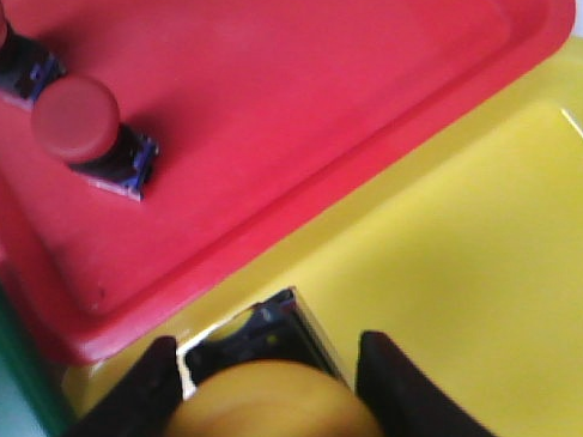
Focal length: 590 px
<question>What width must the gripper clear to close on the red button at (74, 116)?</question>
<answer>40 millimetres</answer>
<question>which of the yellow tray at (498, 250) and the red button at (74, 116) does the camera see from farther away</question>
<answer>The yellow tray</answer>
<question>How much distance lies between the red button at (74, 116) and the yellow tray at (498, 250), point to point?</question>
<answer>222 millimetres</answer>
